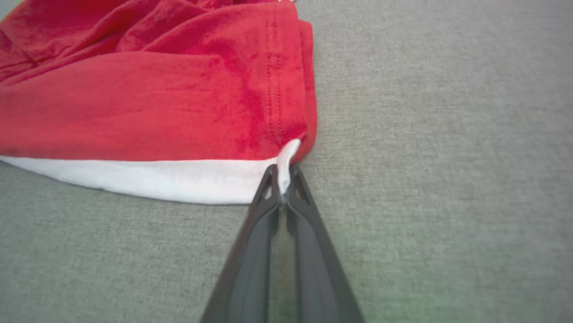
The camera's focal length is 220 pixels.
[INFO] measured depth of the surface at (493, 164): 0.089 m
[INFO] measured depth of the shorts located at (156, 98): 0.119 m
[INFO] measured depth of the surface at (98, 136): 0.115 m
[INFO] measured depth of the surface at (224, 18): 0.129 m
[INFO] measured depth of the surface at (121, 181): 0.110 m
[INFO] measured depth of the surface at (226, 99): 0.122 m
